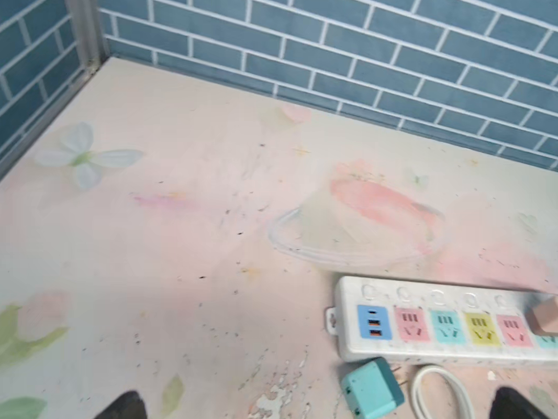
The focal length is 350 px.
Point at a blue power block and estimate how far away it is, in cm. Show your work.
Location: (371, 390)
Edges: (347, 403), (395, 378)
Size in pixels = √((395 - 347)² + (403 - 378)²) = 54 px
Real size ≈ 4.9 cm
Distance from the camera = focal length × real size / size in pixels = 350 × 4.9 / 54 = 31.8 cm
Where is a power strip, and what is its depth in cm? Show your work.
Location: (399, 320)
Edges: (460, 364), (463, 286)
Size in pixels = √((463 - 460)² + (364 - 286)²) = 78 px
Real size ≈ 8.2 cm
Distance from the camera = focal length × real size / size in pixels = 350 × 8.2 / 78 = 36.8 cm
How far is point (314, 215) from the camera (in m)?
0.477
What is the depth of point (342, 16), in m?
0.557
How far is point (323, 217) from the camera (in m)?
0.478
